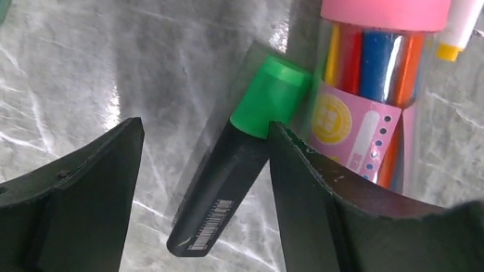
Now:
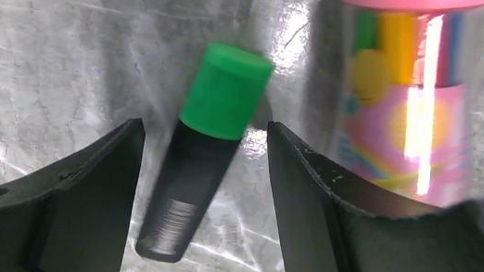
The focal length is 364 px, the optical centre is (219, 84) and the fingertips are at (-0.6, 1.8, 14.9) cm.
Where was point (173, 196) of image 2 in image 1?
[216, 193]
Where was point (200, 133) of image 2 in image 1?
[249, 134]
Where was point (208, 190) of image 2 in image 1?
[245, 189]
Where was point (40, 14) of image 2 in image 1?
[103, 18]
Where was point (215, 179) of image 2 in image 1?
[253, 178]
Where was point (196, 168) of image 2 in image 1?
[240, 167]
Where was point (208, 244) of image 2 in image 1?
[231, 241]
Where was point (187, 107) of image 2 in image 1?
[238, 110]
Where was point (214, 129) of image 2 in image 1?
[261, 131]
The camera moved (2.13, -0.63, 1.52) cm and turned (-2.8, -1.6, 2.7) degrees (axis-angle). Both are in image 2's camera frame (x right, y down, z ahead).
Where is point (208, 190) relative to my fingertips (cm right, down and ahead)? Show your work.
Match in image 1: (245, 189)
Lens distortion: small
Without the rotation = (245, 189) rotated by (2.8, 1.6, -2.7) degrees = (259, 169)
Shift in x = 259 - 208 = 51 px
Pixels from centre = 259 - 219 = 40 px
Depth = (focal length * move right - pixels from centre * move ahead) / shift = (364 * 2.13 - 40 * 1.52) / 51 = (775.32 - 60.8) / 51 = 714.52 / 51 = 14.0 cm
Right of the camera = (x - centre x) * depth / focal length = (208 - 219) * 14.0 / 364 = -0.4 cm
Down from the camera = (y - centre y) * depth / focal length = (190 - 84) * 14.0 / 364 = 4.1 cm
Offset = (right, down, depth) - fingertips = (-0.4, 4.1, 14.0) - (-0.6, 1.8, 14.9) = (0.2, 2.3, -0.9) cm
Would the fingertips close on that exact spot? yes
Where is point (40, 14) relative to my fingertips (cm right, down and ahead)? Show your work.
Match in image 1: (103, 18)
Lens distortion: small
Without the rotation = (103, 18) rotated by (2.8, 1.6, -2.7) degrees = (110, 5)
Shift in x = 110 - 40 = 70 px
Pixels from centre = 110 - 219 = -109 px
Depth = (focal length * move right - pixels from centre * move ahead) / shift = (364 * 2.13 - (-109) * 1.52) / 70 = (775.32 - (-165.68)) / 70 = 941 / 70 = 13.4 cm
Right of the camera = (x - centre x) * depth / focal length = (40 - 219) * 13.4 / 364 = -6.6 cm
Down from the camera = (y - centre y) * depth / focal length = (14 - 84) * 13.4 / 364 = -2.6 cm
Offset = (right, down, depth) - fingertips = (-6.6, -2.6, 13.4) - (-0.6, 1.8, 14.9) = (-6.0, -4.4, -1.5) cm
Would the fingertips close on that exact spot? no
